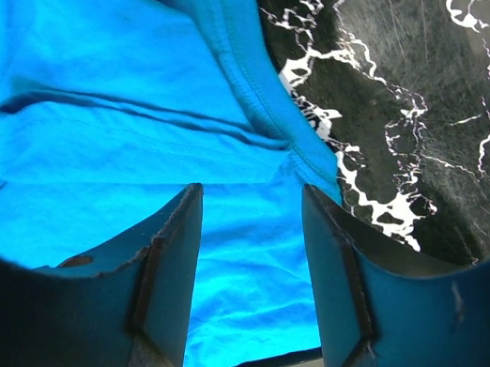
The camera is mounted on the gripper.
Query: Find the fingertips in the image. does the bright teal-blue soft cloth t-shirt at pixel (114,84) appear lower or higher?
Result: Higher
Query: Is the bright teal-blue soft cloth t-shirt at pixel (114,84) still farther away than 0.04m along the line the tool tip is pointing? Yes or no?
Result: Yes
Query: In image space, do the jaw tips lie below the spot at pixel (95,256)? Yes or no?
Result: No
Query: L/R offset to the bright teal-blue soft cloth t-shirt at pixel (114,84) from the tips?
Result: 0.075m to the left
